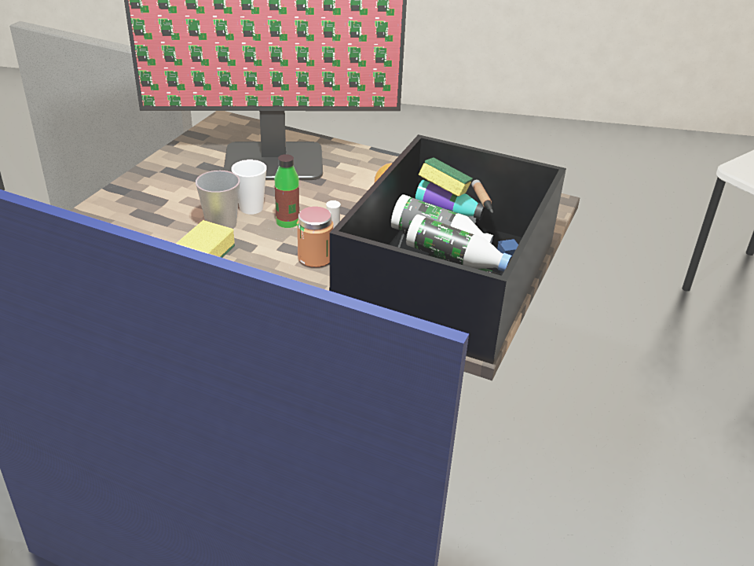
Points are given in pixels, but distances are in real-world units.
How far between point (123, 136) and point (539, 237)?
63.51 inches

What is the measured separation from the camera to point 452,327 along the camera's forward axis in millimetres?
1358

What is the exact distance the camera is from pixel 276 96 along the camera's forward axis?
179.1cm

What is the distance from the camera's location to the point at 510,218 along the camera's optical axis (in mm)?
1659

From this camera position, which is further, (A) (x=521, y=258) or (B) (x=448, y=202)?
(B) (x=448, y=202)

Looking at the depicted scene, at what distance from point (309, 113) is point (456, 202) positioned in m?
2.376

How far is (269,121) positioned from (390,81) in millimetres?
282

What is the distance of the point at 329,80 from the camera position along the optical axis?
70.04 inches

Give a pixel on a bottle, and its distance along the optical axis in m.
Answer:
(287,192), 1.624 m

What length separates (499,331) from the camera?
1331 mm

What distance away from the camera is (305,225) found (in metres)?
1.512

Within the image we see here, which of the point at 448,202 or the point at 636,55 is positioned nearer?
the point at 448,202

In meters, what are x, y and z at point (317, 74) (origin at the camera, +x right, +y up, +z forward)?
(-0.126, 0.445, 1.769)

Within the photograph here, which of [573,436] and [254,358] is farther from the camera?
[573,436]

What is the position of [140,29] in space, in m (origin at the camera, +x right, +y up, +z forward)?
(-0.480, 0.514, 1.682)

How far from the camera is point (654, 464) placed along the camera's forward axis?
2.183m

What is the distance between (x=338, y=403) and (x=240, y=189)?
0.653m

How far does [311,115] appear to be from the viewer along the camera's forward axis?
12.452 ft
